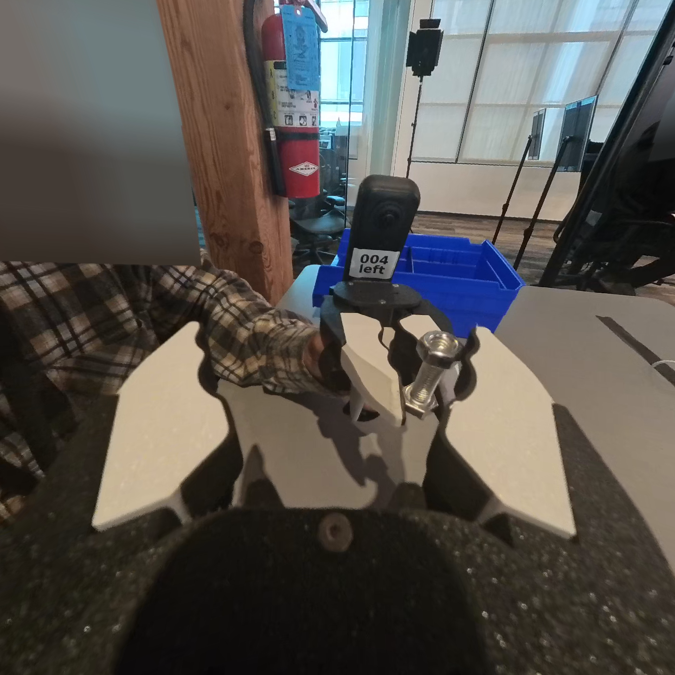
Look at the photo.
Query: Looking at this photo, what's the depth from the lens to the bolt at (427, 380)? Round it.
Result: 13cm
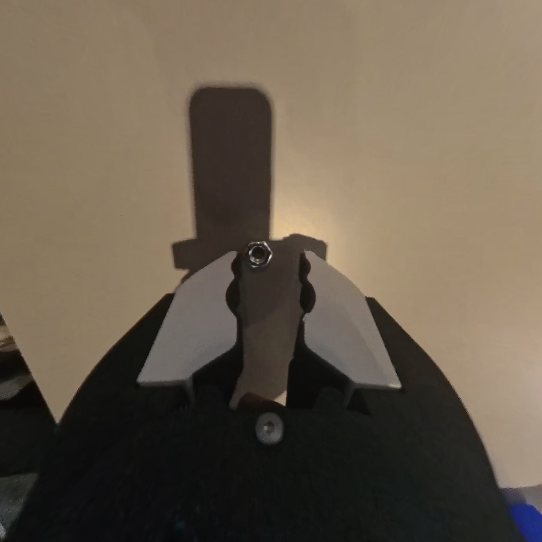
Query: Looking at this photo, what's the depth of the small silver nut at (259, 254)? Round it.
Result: 15cm
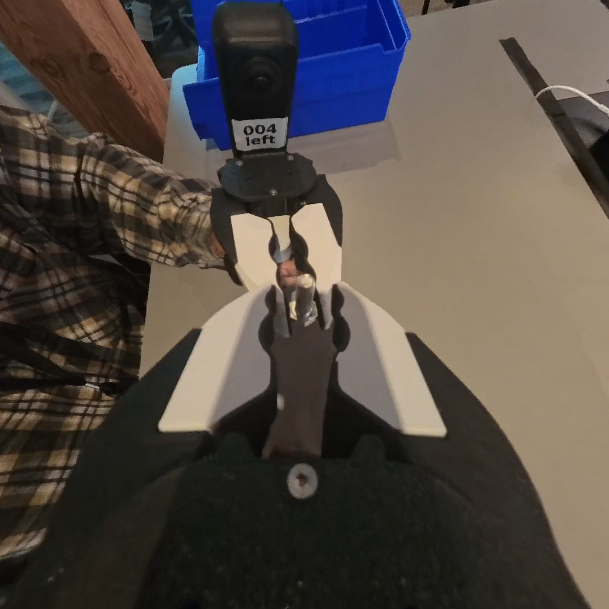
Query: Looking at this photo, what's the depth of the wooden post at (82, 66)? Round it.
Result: 50cm
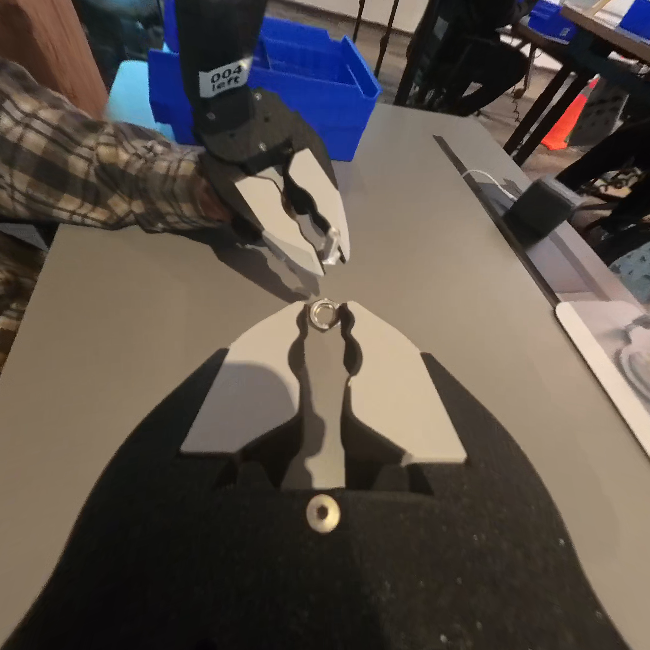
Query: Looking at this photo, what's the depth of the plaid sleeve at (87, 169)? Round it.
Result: 26cm
